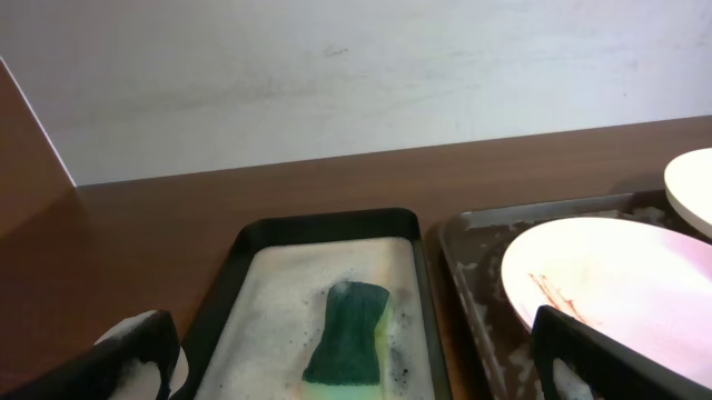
Operator: Does the soft green sponge have to move farther from or closer to the camera to get to the wet tray near (478, 233)?
Options: farther | closer
Robot: farther
Operator: The plate near (619, 271) stays where it is. Does the soft green sponge need to move up or down in the image to get there?
Options: up | down
Robot: up
Operator: For the plate near (619, 271) to end up at the soft green sponge, does it shift right or left?
Options: right | left
Robot: left
Operator: Consider the plate near (619, 271). Is the wet tray near (478, 233) to its right or its left in the image?
Options: left | right
Robot: left
